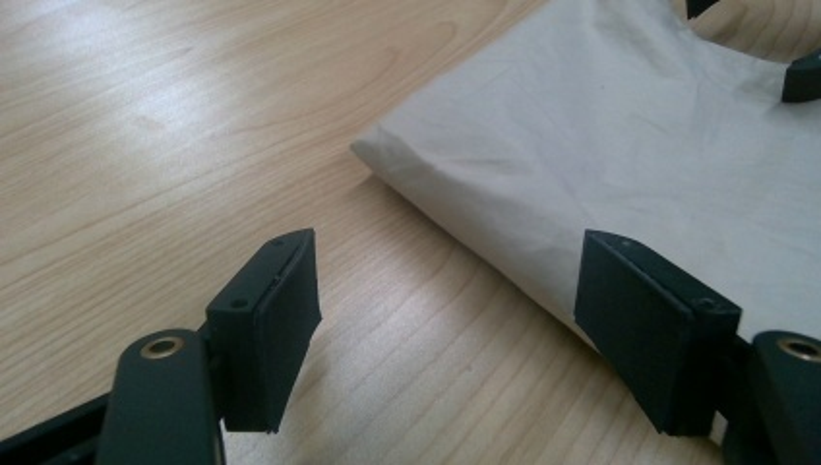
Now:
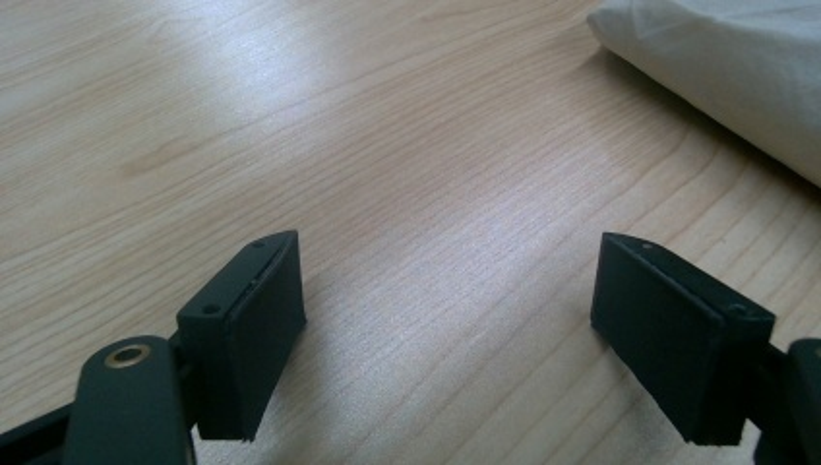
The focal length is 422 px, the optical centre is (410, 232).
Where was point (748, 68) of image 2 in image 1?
[468, 211]
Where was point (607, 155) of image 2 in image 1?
[371, 285]
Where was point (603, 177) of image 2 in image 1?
[363, 310]
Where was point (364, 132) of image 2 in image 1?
[120, 280]
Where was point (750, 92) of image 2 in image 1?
[475, 230]
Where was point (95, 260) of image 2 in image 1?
out of view
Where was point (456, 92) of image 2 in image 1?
[229, 223]
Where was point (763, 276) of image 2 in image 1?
[501, 404]
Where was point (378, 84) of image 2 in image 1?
[147, 220]
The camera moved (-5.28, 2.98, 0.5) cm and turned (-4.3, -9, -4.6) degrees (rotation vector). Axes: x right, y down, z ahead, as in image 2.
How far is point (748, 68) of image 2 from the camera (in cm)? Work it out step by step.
In image 1: (468, 211)
Lens distortion: small
Without the rotation = (468, 211) rotated by (4.3, 9, 4.6) degrees = (541, 185)
Parallax in x = 541 - 748 = -207 px
Pixels from centre = 541 - 410 = 131 px
Depth = (focal length · move right - pixels from centre · move ahead) / parallax = (422 · (-5.28) - 131 · 0.5) / (-207) = (-2228.16 - 65.5) / (-207) = -2293.66 / (-207) = 11.1 cm
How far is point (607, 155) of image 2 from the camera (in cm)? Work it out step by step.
In image 1: (371, 285)
Lens distortion: small
Without the rotation = (371, 285) rotated by (4.3, 9, 4.6) degrees = (435, 252)
Parallax in x = 435 - 607 = -172 px
Pixels from centre = 435 - 410 = 25 px
Depth = (focal length · move right - pixels from centre · move ahead) / parallax = (422 · (-5.28) - 25 · 0.5) / (-172) = (-2228.16 - 12.5) / (-172) = -2240.66 / (-172) = 13.0 cm
